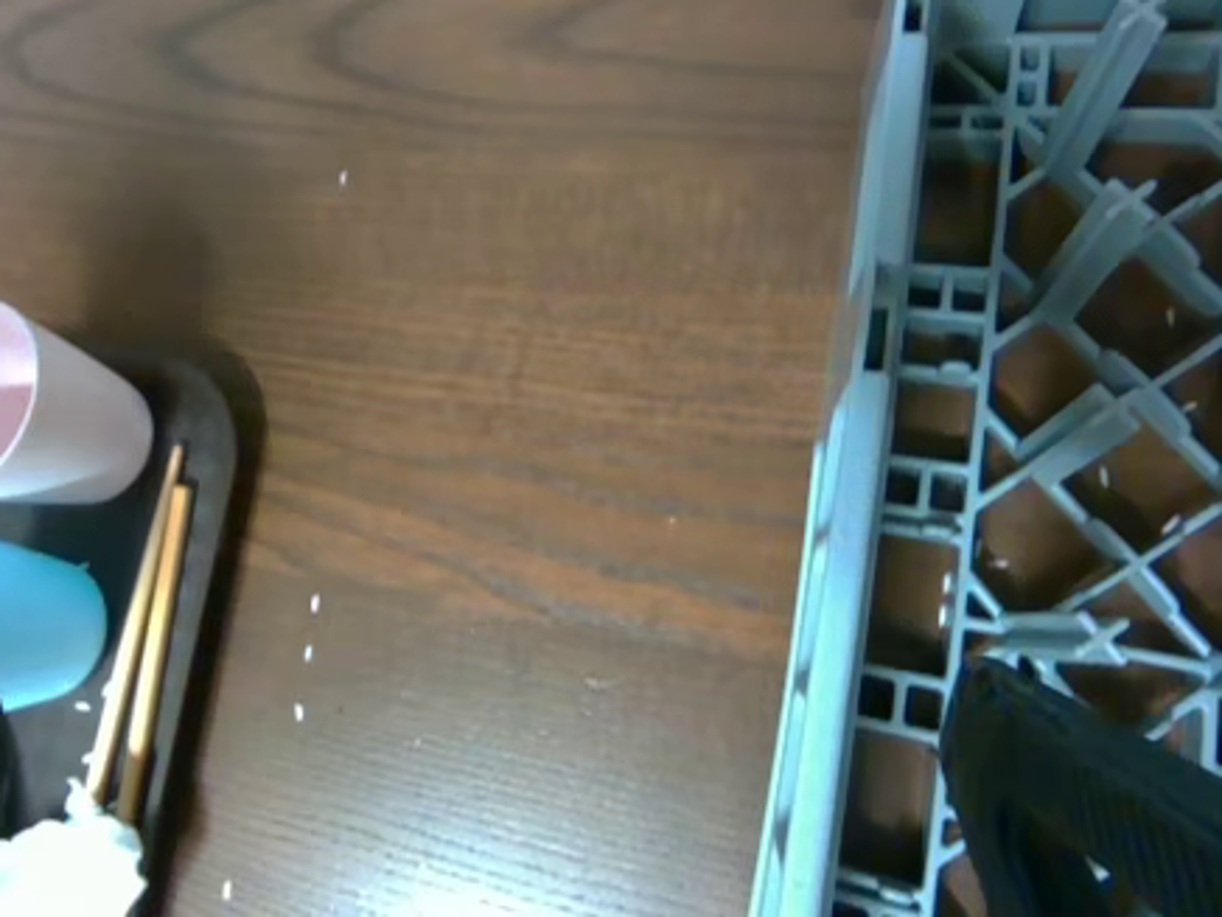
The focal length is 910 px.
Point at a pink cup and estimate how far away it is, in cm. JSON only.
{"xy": [46, 410], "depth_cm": 32.9}
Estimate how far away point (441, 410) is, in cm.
36.8
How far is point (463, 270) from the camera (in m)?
0.380
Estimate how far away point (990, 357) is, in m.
0.290
